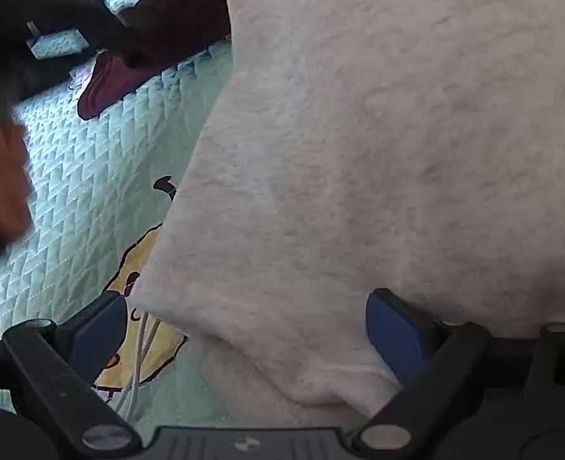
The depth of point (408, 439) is 2.4 inches.
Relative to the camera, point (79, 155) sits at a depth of 14.1 inches.
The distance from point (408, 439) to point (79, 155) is 14.2 inches.
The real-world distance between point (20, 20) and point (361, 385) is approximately 8.3 inches.
